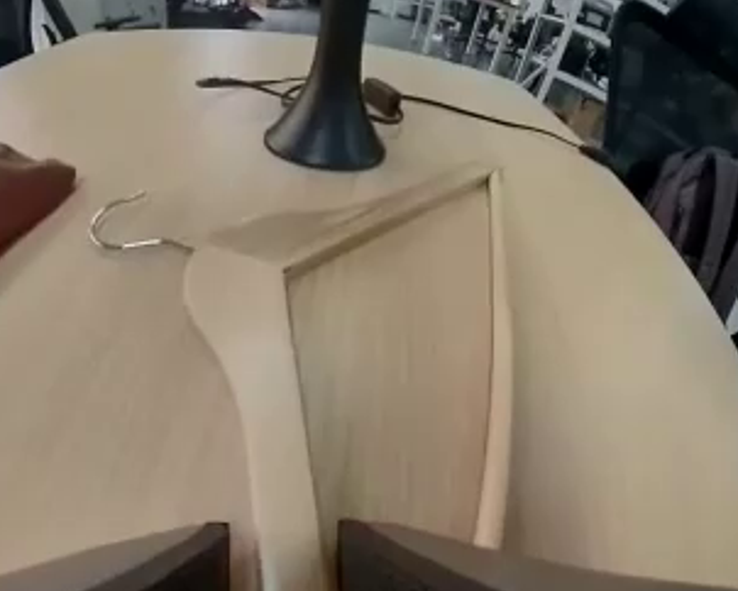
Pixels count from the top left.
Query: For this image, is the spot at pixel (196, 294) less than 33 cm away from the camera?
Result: Yep.
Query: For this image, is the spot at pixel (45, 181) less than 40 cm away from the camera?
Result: Yep.
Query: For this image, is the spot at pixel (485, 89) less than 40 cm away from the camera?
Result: Nope.
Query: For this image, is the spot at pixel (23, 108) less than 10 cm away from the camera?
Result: Nope.
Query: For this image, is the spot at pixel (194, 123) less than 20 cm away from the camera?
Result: Nope.
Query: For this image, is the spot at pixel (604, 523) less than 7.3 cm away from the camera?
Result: Nope.
